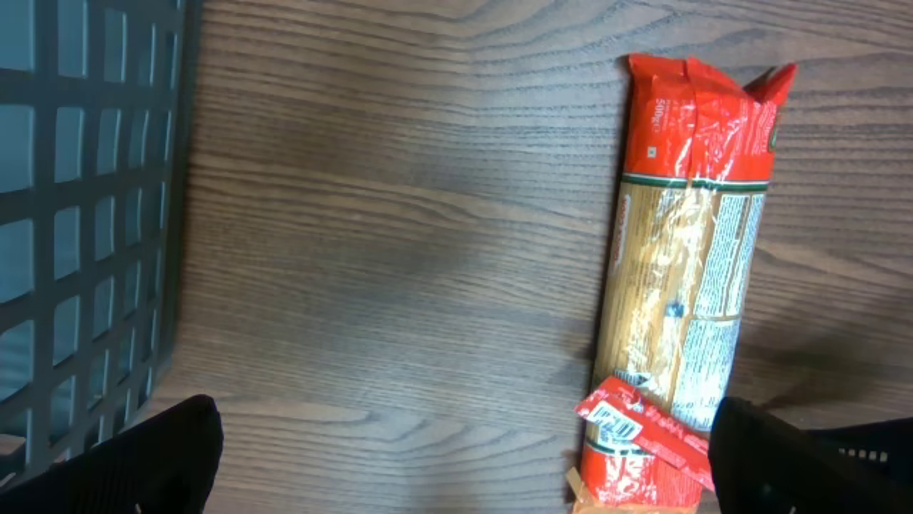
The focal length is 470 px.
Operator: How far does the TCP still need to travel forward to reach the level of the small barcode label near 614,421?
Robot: Looks like 15.3cm.
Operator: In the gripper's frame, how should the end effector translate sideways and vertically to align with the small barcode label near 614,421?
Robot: Shift 10.2cm to the right and 15.6cm down.
